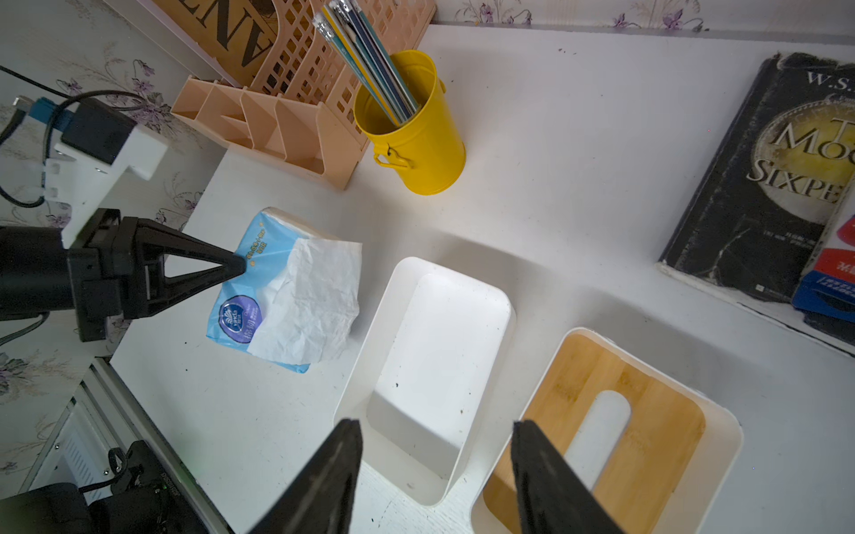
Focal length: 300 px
Operator: The crumpled sheet at pixel (314, 300) — depth?
Robot: 27.7 cm
Operator: For alignment with the crumpled sheet at pixel (314, 300), what lateral step should the arm take?
Robot: Left by 10.9 cm
